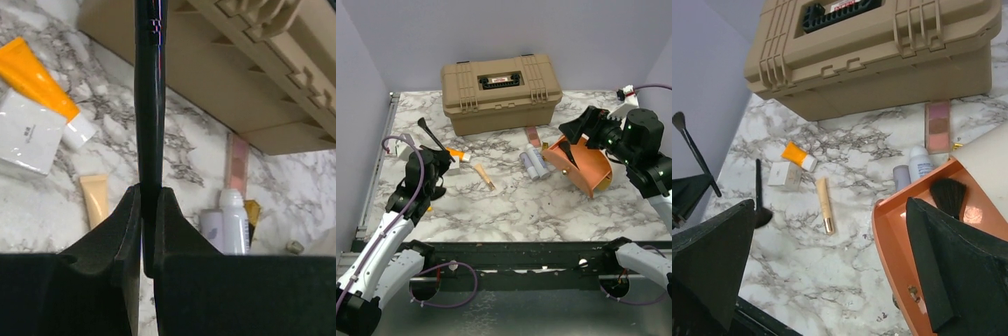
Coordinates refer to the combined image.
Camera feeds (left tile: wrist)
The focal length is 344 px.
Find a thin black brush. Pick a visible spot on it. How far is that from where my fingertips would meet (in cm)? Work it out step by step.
Where the fingertips would meet: pixel (151, 195), depth ≈ 14.9 cm
Thin black brush: pixel (150, 68), depth ≈ 12.4 cm
Ahead = object depth - fingertip depth = 12.4 - 14.9 = -2.5 cm
Right of the fingertips ≈ 0.0 cm
Down from the fingertips ≈ -4.9 cm
Total distance = sqrt(ahead^2 + right^2 + down^2) = sqrt((-2.5)^2 + 0.0^2 + (-4.9)^2) = 5.5 cm
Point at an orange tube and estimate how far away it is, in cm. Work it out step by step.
Location: (32, 79)
Edge pixels: (1, 48), (90, 137)
Apparent span = sqrt((90 - 1)^2 + (137 - 48)^2) = 126 px
True span ≈ 11.6 cm
Depth = focal length * true span / apparent span = 344 * 11.6 / 126 = 31.7 cm
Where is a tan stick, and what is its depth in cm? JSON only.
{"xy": [93, 200], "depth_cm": 35.3}
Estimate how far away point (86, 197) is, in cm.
35.4
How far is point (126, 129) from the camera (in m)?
0.41
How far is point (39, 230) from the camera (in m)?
0.32
